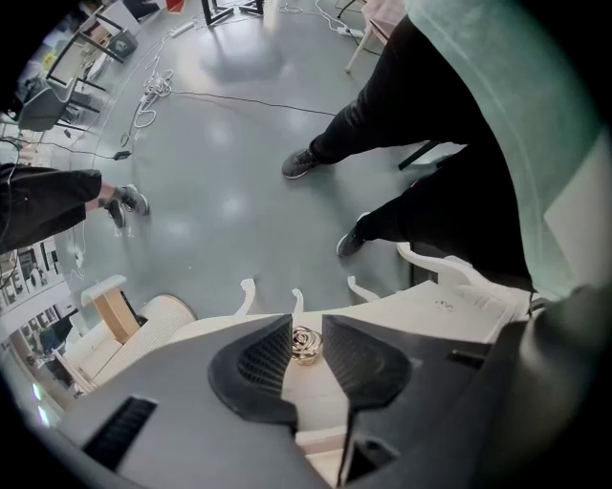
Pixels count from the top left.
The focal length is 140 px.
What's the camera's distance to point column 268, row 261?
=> ~0.782 meters
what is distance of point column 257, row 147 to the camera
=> ~0.633 meters
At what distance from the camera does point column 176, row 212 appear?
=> ~0.647 meters
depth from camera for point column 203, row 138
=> ~0.572 meters
